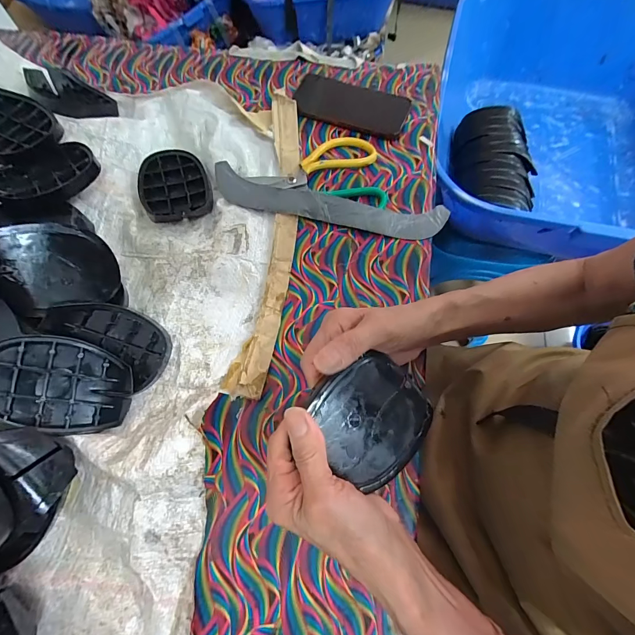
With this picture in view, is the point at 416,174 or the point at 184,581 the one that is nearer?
the point at 184,581

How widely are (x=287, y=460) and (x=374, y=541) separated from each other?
74 millimetres

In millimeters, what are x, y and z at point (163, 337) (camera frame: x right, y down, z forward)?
(-167, 22, 357)

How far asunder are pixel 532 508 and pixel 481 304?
0.199m

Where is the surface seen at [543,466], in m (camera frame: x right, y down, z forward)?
(0.216, 0.143, 0.324)

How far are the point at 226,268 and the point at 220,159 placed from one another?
0.164 metres

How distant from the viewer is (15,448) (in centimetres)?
26.1

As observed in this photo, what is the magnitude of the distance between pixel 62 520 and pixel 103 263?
252mm

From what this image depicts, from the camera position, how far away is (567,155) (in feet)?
2.584

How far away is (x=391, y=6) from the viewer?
1586mm

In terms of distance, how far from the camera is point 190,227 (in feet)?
1.385

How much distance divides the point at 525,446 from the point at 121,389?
413 millimetres

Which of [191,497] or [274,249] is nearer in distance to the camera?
[191,497]

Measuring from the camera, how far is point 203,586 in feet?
0.927

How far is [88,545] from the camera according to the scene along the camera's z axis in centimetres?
29.5

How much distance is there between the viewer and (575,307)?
0.346 metres

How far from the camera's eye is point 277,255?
40.0 centimetres

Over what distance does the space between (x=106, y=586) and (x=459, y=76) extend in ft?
3.611

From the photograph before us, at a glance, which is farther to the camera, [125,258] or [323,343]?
[125,258]

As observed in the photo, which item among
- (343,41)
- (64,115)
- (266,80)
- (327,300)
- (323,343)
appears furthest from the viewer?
(343,41)

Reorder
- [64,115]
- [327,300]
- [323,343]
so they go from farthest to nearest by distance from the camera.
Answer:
[64,115] → [327,300] → [323,343]

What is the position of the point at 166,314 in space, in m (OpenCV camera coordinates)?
(-0.166, -0.003, 0.364)

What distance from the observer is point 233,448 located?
325mm
